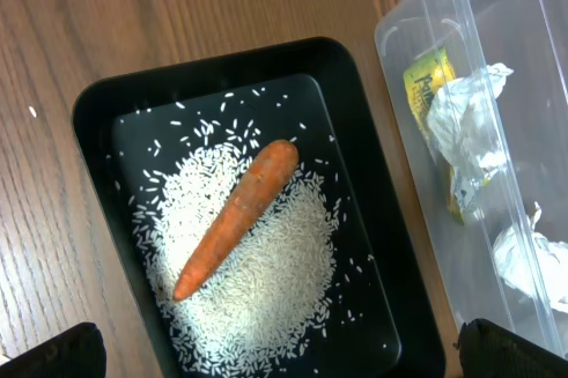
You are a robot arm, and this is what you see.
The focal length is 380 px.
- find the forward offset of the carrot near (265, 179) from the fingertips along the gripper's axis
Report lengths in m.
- ~0.162 m.
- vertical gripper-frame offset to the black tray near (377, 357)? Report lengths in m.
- 0.170 m down.
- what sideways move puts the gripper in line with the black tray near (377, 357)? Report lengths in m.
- 0.080 m to the right.
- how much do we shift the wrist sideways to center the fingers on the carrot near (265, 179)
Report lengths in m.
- 0.009 m to the left.
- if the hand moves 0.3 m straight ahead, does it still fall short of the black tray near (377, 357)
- No.
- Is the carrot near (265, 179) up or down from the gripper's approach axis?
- Down.
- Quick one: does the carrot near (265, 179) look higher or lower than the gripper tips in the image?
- Higher.
